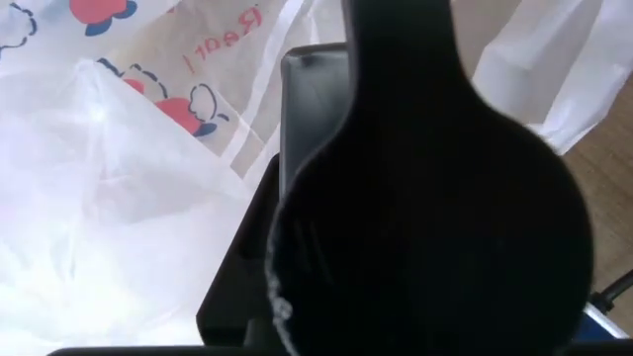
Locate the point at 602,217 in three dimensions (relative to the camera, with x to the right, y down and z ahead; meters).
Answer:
(0.146, 0.022, 0.160)

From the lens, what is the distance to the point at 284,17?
0.197 m

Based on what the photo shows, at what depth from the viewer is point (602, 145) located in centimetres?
16.5

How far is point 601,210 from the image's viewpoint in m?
0.160

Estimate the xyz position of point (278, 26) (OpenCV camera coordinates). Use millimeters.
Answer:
(-23, -93, 199)

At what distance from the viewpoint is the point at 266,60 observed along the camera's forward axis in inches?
8.10

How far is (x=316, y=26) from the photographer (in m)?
0.191

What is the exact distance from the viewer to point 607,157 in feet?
0.537

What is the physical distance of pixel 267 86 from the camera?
0.208 meters

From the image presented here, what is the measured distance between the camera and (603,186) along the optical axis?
0.530ft

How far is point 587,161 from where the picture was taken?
165 millimetres
